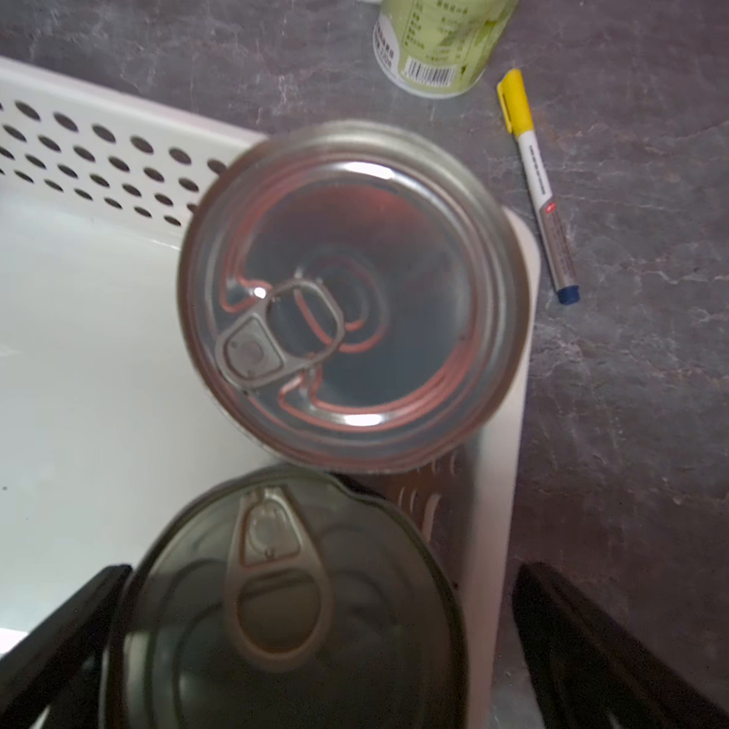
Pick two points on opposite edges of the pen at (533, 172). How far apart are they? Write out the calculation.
Actual size: about 14.0 cm
Edge pixels: (506, 74), (569, 303)
Apparent size = sqrt((569 - 506)^2 + (303 - 74)^2) = 238 px
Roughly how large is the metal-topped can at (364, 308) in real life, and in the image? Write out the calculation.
Actual size: about 8.6 cm
Edge pixels: (226, 170), (480, 425)
Apparent size = sqrt((480 - 226)^2 + (425 - 170)^2) = 360 px
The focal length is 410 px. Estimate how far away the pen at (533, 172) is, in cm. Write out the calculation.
Distance = focal length * actual size / apparent size = 410 * 14.0 / 238 = 24.1 cm
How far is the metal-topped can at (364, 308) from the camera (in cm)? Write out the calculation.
Distance = focal length * actual size / apparent size = 410 * 8.6 / 360 = 9.8 cm
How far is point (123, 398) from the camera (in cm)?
19.8
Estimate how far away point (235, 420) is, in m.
0.091
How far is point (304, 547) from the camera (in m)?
0.089
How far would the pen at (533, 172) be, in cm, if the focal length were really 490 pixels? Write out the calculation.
Distance = focal length * actual size / apparent size = 490 * 14.0 / 238 = 28.8 cm
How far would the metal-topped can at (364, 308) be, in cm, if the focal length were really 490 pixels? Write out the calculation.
Distance = focal length * actual size / apparent size = 490 * 8.6 / 360 = 11.7 cm
